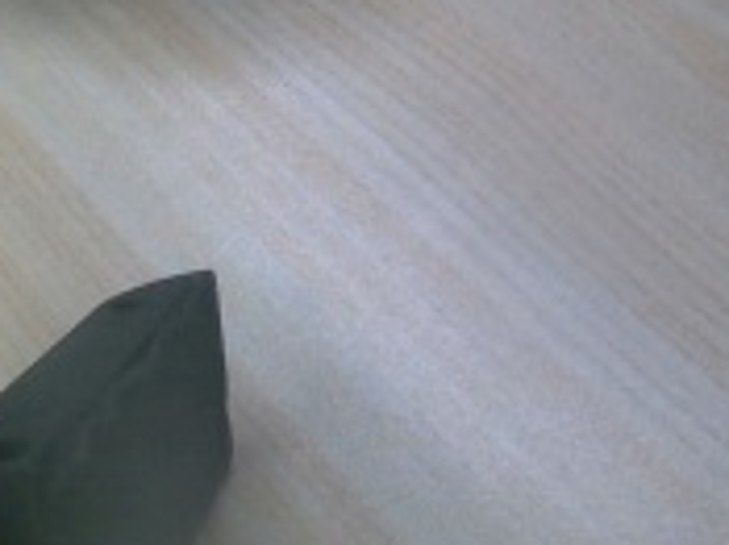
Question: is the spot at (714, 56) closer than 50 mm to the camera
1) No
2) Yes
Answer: 1)

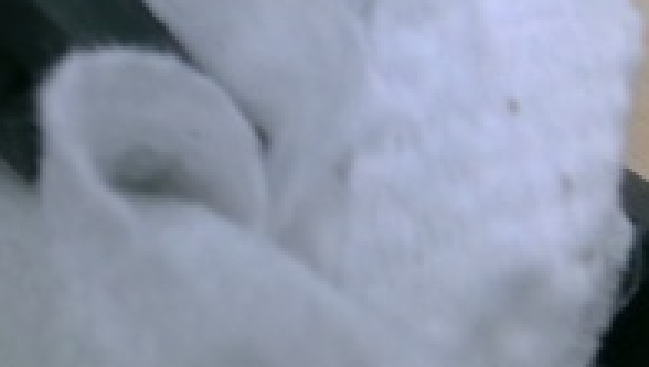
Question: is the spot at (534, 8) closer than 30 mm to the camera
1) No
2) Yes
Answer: 1)

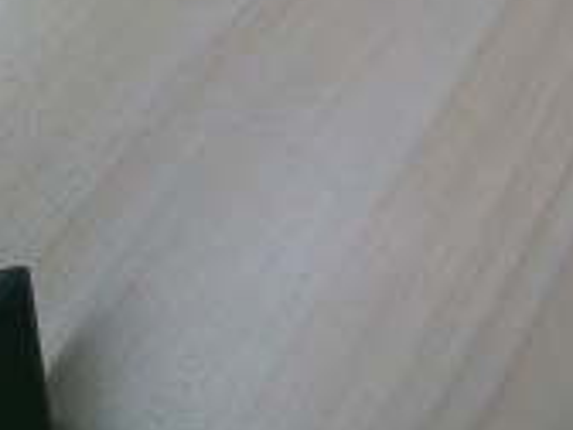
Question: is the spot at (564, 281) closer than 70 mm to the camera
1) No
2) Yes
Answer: 1)

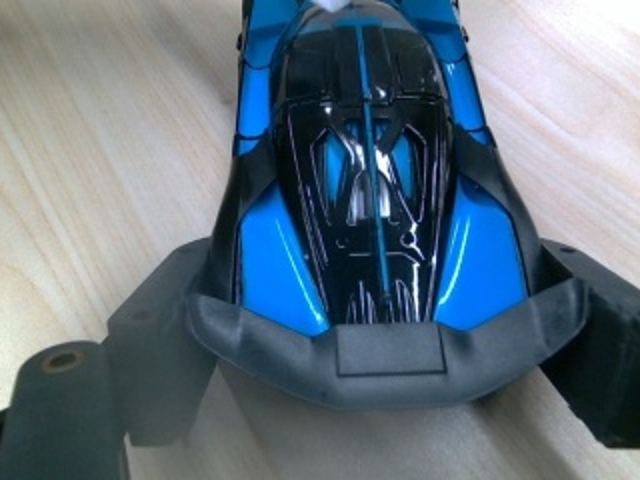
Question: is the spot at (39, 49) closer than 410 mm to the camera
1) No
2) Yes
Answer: 2)

